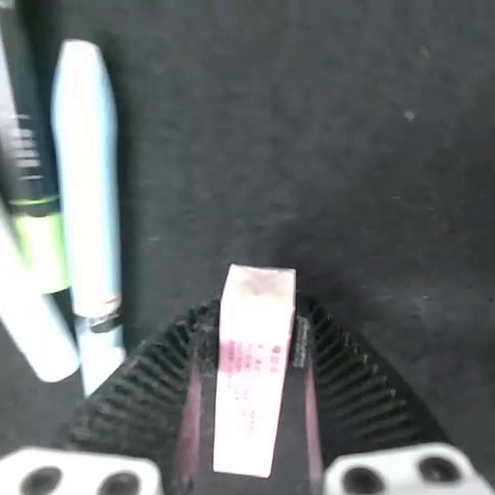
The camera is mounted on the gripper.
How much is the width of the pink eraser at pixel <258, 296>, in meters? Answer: 0.017
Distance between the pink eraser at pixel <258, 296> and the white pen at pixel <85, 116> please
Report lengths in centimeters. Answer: 6.0
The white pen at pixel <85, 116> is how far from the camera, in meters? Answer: 0.115
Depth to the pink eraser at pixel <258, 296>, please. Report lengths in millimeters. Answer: 116
